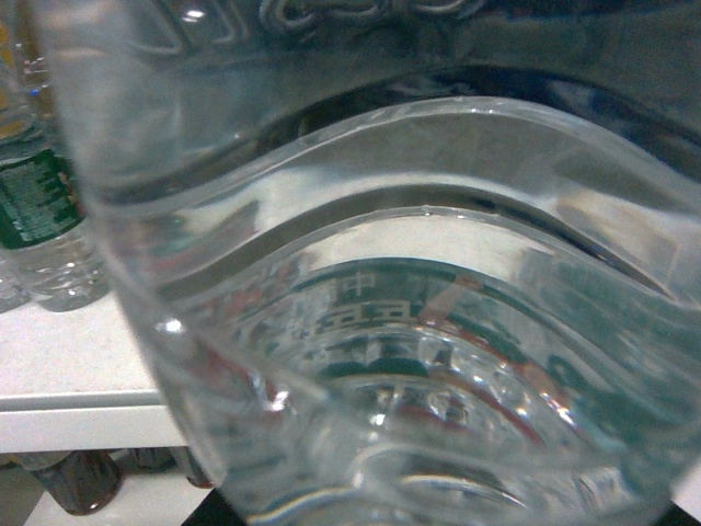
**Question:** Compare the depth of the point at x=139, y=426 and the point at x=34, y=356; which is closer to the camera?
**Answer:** The point at x=139, y=426.

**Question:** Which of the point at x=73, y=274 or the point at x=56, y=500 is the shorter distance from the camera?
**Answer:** The point at x=73, y=274.

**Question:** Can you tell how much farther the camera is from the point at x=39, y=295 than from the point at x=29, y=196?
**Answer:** 62 millimetres.

